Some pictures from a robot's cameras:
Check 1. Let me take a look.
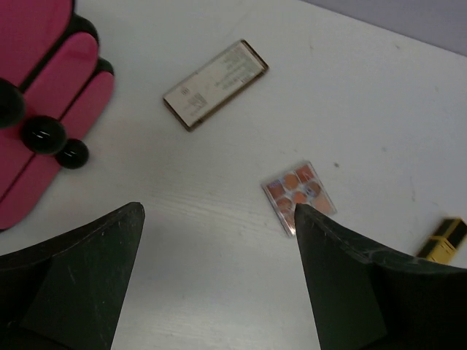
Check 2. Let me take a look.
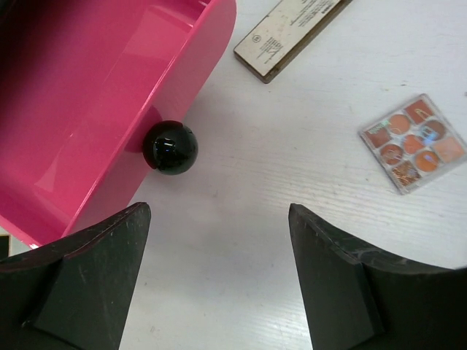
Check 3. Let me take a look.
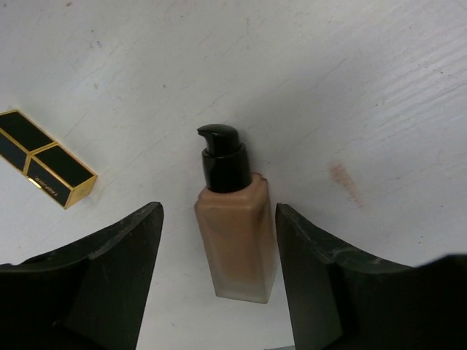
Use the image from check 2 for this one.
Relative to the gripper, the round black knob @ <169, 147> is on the left.
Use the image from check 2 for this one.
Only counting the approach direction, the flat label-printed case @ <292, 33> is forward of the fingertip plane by twenty-two centimetres.
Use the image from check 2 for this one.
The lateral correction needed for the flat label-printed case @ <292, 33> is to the right.
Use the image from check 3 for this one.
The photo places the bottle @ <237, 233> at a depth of fourteen centimetres.
